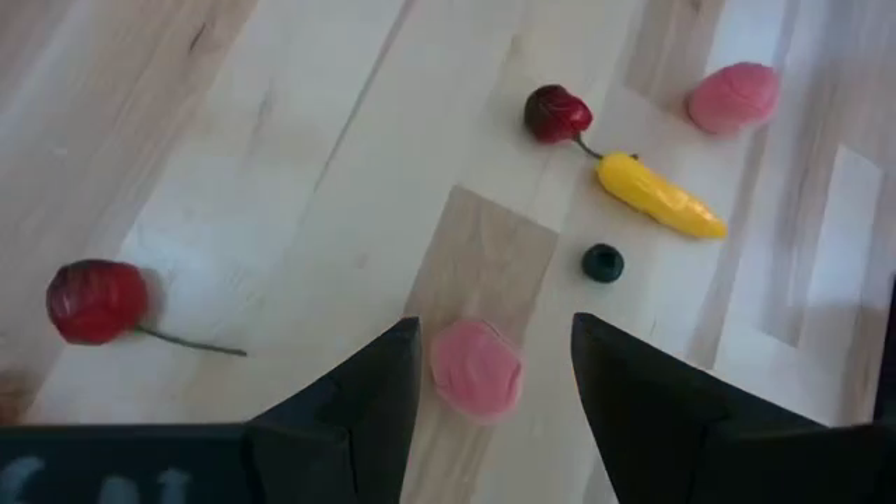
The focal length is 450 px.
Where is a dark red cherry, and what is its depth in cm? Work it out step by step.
Pixel: (557, 114)
Edge pixels: (527, 98), (580, 134)
Size in the image = √((580 - 527)² + (134 - 98)²) = 64 px
Physical size ≈ 2.4 cm
Distance = focal length × physical size / size in the image = 450 × 2.4 / 64 = 16.9 cm
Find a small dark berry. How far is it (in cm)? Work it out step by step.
Pixel: (602, 262)
Edge pixels: (581, 263), (623, 263)
Size in the image = 623 - 581 = 42 px
Physical size ≈ 1.6 cm
Distance = focal length × physical size / size in the image = 450 × 1.6 / 42 = 17.1 cm
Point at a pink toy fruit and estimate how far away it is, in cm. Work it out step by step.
Pixel: (476, 367)
Edge pixels: (449, 325), (503, 414)
Size in the image = √((503 - 449)² + (414 - 325)²) = 104 px
Physical size ≈ 3.5 cm
Distance = focal length × physical size / size in the image = 450 × 3.5 / 104 = 15.1 cm
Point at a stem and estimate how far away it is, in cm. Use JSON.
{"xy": [191, 345], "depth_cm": 13.8}
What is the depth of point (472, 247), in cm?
16.8
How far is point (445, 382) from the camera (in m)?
0.152
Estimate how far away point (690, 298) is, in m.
0.195
